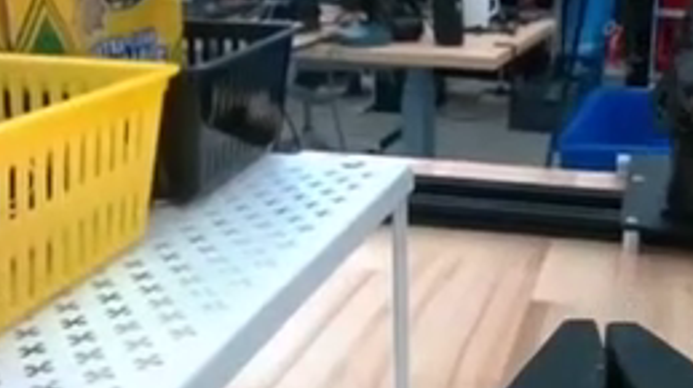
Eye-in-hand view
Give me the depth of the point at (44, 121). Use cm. 23.6 cm
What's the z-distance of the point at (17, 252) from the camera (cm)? 24.1 cm
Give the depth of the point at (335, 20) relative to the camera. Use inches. 86.4 in
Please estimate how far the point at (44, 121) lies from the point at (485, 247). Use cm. 45.6 cm
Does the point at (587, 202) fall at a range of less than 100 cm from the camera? yes
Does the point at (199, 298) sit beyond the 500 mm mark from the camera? no
